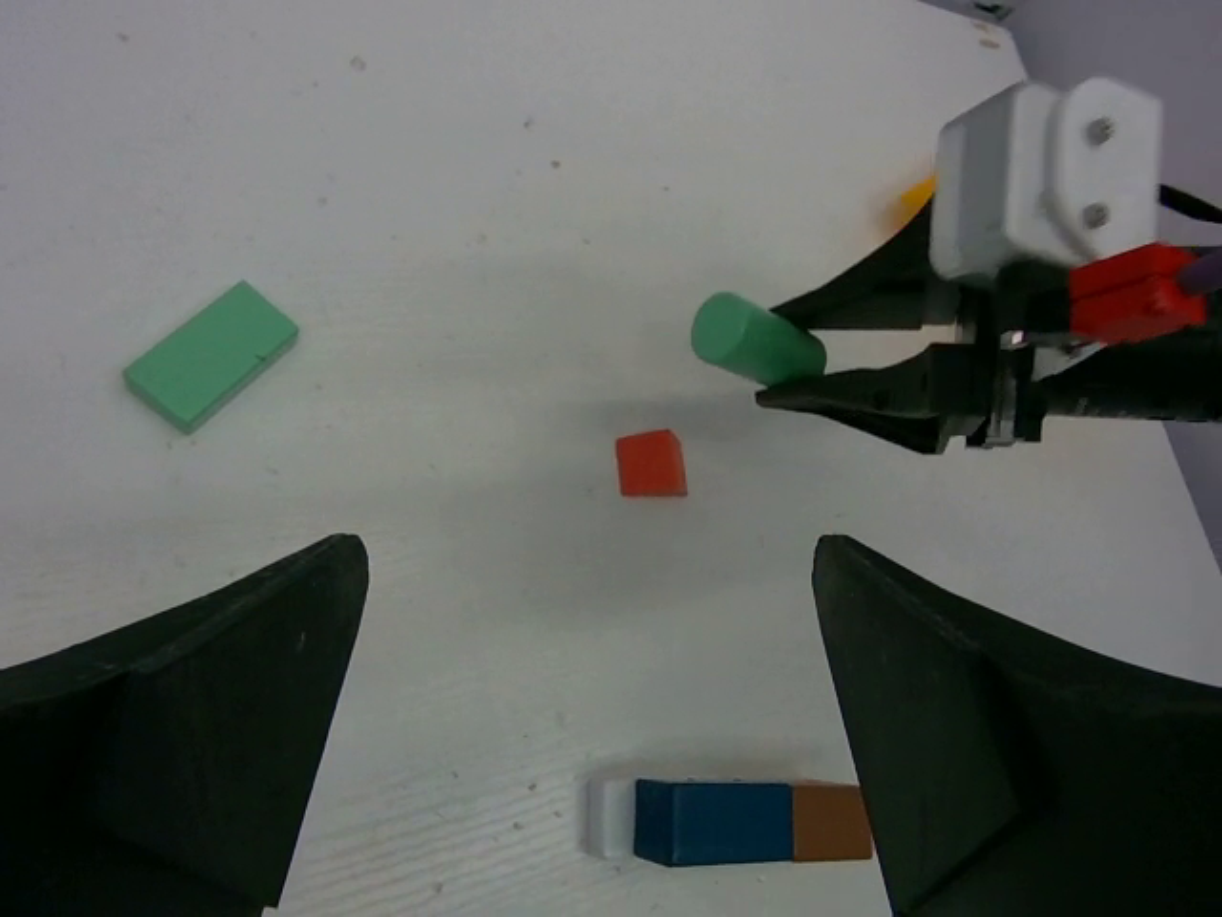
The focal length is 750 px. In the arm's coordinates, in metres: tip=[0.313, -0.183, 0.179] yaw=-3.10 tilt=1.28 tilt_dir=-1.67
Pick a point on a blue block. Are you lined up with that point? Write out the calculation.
Blue block: pixel (690, 822)
Where the gripper would land, going straight down: (401, 685)
Offset right in the picture: about 0.111 m
Offset up in the picture: about -0.051 m
Picture right, in the arm's axes = (cos(yaw), sin(yaw)) = (cos(-3.10), sin(-3.10)) = (-0.999, -0.042)
Picture up, in the arm's axes = (-sin(yaw), cos(yaw)) = (0.042, -0.999)
Move = offset right * picture right + offset up * picture up = 0.111 * (-0.999, -0.042) + (-0.051) * (0.042, -0.999) = (-0.113, 0.046) m
New position = tip + move = (0.313, -0.183) + (-0.113, 0.046) = (0.200, -0.137) m
Length of the move = sqrt((-0.113)^2 + 0.046^2) = 0.122 m
Lined up (within 0.02 m)? 0.122 >= 0.02, so no
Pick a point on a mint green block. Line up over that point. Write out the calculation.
Mint green block: pixel (235, 339)
Where the gripper would land, going straight down: (401, 685)
Offset right in the picture: about -0.083 m
Offset up in the picture: about 0.123 m
Picture right, in the arm's axes = (cos(yaw), sin(yaw)) = (cos(-3.10), sin(-3.10)) = (-0.999, -0.042)
Picture up, in the arm's axes = (-sin(yaw), cos(yaw)) = (0.042, -0.999)
Move = offset right * picture right + offset up * picture up = -0.083 * (-0.999, -0.042) + 0.123 * (0.042, -0.999) = (0.088, -0.119) m
New position = tip + move = (0.313, -0.183) + (0.088, -0.119) = (0.401, -0.302) m
Length of the move = sqrt(0.088^2 + (-0.119)^2) = 0.148 m
Lined up already (within 0.02 m)? 0.148 >= 0.02, so no
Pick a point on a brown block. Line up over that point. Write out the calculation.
Brown block: pixel (829, 810)
Where the gripper would land, going straight down: (401, 685)
Offset right in the picture: about 0.183 m
Offset up in the picture: about -0.048 m
Picture right, in the arm's axes = (cos(yaw), sin(yaw)) = (cos(-3.10), sin(-3.10)) = (-0.999, -0.042)
Picture up, in the arm's axes = (-sin(yaw), cos(yaw)) = (0.042, -0.999)
Move = offset right * picture right + offset up * picture up = 0.183 * (-0.999, -0.042) + (-0.048) * (0.042, -0.999) = (-0.185, 0.040) m
New position = tip + move = (0.313, -0.183) + (-0.185, 0.040) = (0.128, -0.143) m
Length of the move = sqrt((-0.185)^2 + 0.040^2) = 0.189 m
Lined up already (within 0.02 m)? 0.189 >= 0.02, so no
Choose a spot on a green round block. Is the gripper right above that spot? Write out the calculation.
Green round block: pixel (739, 335)
Where the gripper would land, going straight down: (401, 685)
Offset right in the picture: about 0.089 m
Offset up in the picture: about 0.119 m
Picture right, in the arm's axes = (cos(yaw), sin(yaw)) = (cos(-3.10), sin(-3.10)) = (-0.999, -0.042)
Picture up, in the arm's axes = (-sin(yaw), cos(yaw)) = (0.042, -0.999)
Move = offset right * picture right + offset up * picture up = 0.089 * (-0.999, -0.042) + 0.119 * (0.042, -0.999) = (-0.084, -0.123) m
New position = tip + move = (0.313, -0.183) + (-0.084, -0.123) = (0.229, -0.306) m
Length of the move = sqrt((-0.084)^2 + (-0.123)^2) = 0.149 m
Lined up (within 0.02 m)? 0.149 >= 0.02, so no
